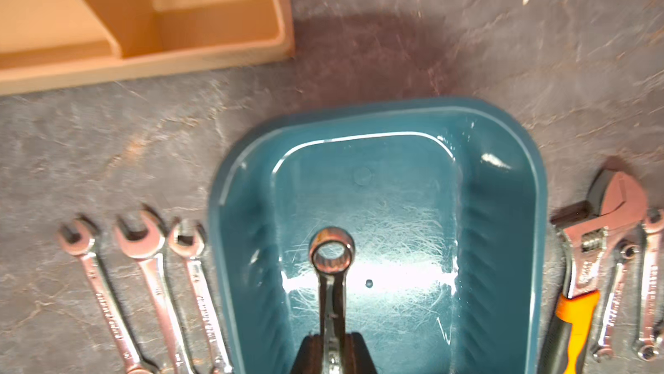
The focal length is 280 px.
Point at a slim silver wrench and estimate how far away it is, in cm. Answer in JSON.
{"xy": [625, 253], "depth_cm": 21.1}
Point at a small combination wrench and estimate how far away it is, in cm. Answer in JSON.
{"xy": [187, 244], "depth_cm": 21.1}
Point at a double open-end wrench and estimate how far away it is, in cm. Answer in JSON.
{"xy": [142, 249], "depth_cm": 20.8}
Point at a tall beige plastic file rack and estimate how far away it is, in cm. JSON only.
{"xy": [56, 13], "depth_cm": 14.7}
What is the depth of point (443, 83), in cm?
18.5
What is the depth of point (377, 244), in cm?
20.8
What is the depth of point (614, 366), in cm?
23.5
